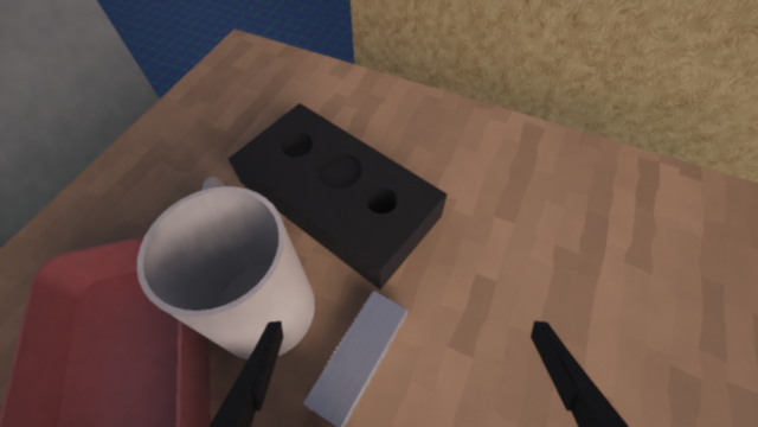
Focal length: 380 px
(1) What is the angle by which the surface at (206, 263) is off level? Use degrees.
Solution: 90
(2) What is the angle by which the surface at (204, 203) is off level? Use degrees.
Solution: 90
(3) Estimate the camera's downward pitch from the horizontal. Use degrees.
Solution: 59
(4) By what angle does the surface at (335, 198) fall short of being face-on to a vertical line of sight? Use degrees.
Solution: 0
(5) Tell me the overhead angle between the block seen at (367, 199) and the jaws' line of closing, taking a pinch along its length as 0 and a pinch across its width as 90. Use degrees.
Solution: 39
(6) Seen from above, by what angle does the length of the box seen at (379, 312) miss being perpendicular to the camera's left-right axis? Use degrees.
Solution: 31
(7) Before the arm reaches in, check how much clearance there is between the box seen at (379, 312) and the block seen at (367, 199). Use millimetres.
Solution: 8
